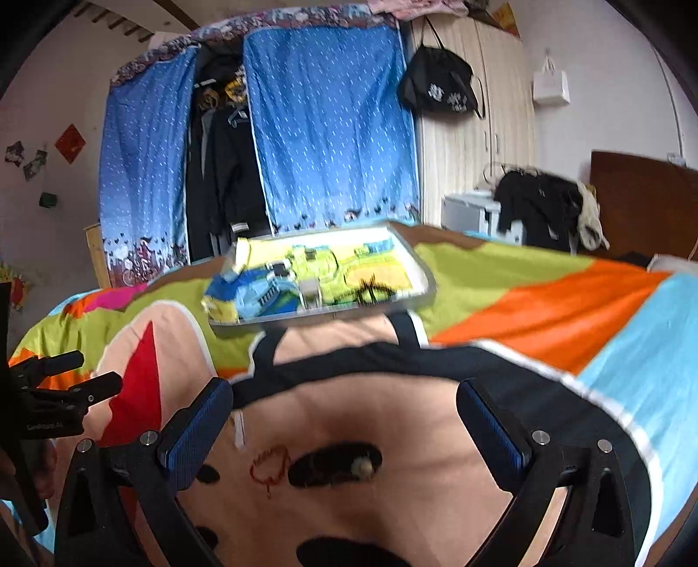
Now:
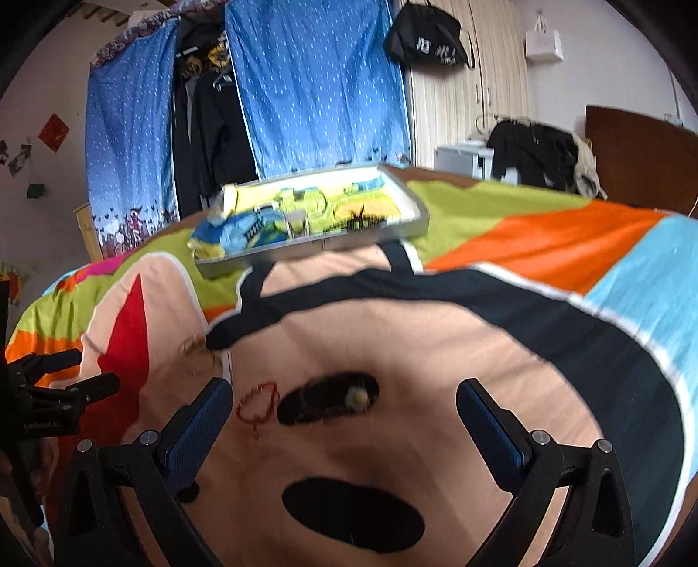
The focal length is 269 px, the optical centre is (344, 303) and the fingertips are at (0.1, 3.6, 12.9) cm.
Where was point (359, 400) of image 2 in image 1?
[364, 468]
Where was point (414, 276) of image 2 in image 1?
[420, 350]
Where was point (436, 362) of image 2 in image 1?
[436, 437]
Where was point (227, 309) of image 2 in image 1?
[240, 371]
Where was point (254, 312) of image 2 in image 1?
[267, 381]
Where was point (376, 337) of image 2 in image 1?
[382, 411]
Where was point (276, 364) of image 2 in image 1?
[287, 430]
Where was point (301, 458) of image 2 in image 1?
[311, 519]
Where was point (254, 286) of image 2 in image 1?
[267, 353]
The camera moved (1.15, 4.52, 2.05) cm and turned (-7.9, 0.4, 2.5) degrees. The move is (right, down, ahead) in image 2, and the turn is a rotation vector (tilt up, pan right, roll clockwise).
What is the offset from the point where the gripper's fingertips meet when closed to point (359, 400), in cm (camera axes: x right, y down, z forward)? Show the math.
In image 1: (364, 468)
Lens distortion: too large to triangulate
Estimated depth: about 23.8 cm
Right of the camera: about 1.4 cm
Down from the camera: about 9.0 cm
From the fingertips = (right, down, depth) - fingertips = (1.4, 9.0, 23.8) - (0.1, 3.6, 12.9) = (1.3, 5.4, 10.9) cm
Between the fingers? no
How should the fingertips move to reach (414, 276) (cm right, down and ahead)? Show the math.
In image 1: (420, 350)
Lens distortion: too large to triangulate
Estimated depth: about 33.9 cm
Right of the camera: about 9.0 cm
Down from the camera: about -3.6 cm
From the fingertips = (right, down, depth) - fingertips = (9.0, -3.6, 33.9) - (0.1, 3.6, 12.9) = (8.9, -7.2, 21.0) cm
Between the fingers? no
